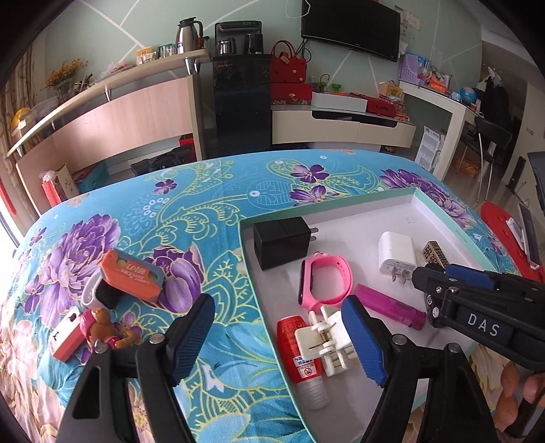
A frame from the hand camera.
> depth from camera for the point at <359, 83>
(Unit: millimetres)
The camera is separated from the point at <359, 83> by 1335 mm.
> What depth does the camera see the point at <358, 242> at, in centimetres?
The range from the camera to the point at <358, 242> is 23.8 cm.
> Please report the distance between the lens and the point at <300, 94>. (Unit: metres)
The range from the camera to the point at <300, 94> is 1.187 m.
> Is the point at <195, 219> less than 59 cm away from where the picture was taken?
yes
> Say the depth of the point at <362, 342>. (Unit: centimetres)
Seen from the camera, the point at <362, 342> lies at a depth of 8.1 cm.
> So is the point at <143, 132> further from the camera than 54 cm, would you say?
yes
